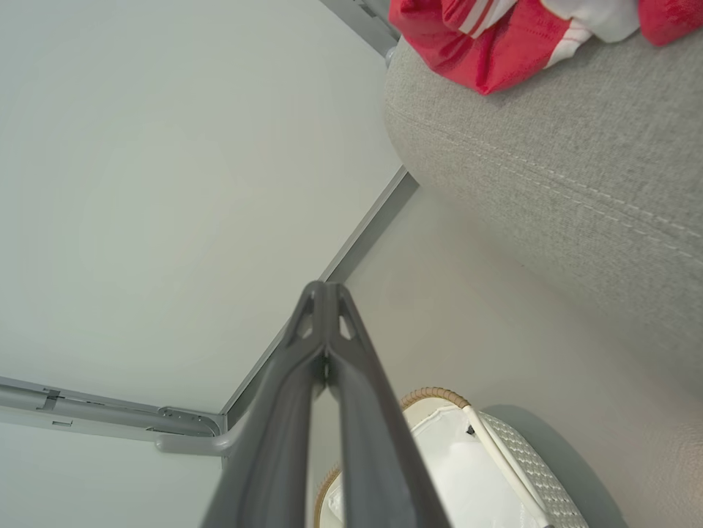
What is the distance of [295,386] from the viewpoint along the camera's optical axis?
2.76 inches

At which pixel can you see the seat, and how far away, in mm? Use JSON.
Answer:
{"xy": [614, 182], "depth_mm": 170}

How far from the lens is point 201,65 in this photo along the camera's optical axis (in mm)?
529

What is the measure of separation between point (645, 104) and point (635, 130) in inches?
0.41

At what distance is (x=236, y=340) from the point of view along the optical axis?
2.763 feet

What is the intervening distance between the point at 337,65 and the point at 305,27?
0.077 metres

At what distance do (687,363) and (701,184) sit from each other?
0.089 m

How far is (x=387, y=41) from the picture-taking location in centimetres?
60.0

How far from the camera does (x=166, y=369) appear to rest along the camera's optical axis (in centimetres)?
82.2

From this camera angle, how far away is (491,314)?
562mm

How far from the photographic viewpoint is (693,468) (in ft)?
1.135

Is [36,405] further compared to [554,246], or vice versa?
[36,405]

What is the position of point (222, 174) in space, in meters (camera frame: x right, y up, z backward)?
(-0.231, 0.162, -0.627)

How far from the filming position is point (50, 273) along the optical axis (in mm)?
613

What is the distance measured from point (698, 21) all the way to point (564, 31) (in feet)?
0.166

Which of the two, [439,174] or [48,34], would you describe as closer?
[439,174]

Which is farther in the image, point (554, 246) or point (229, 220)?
point (229, 220)

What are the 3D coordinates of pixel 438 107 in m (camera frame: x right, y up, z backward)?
(0.066, 0.121, -0.284)
